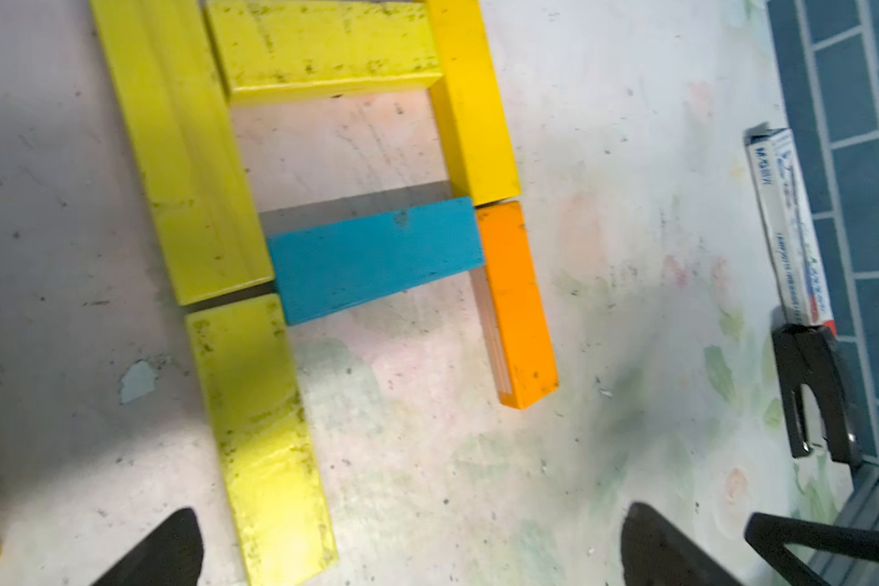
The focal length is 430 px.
Find which of the orange plank seen at (x=519, y=304) and the yellow plank seen at (x=270, y=442) lies farther from the camera.
(a) the yellow plank
(b) the orange plank
b
Tell me if the orange plank seen at (x=519, y=304) would slide into a 0.8 inches opening without touching the sides.
(a) Yes
(b) No
b
Distance from the orange plank seen at (x=519, y=304) to the yellow plank seen at (x=270, y=442)?
(a) 5 inches
(b) 9 inches
(c) 31 inches
(d) 17 inches
a
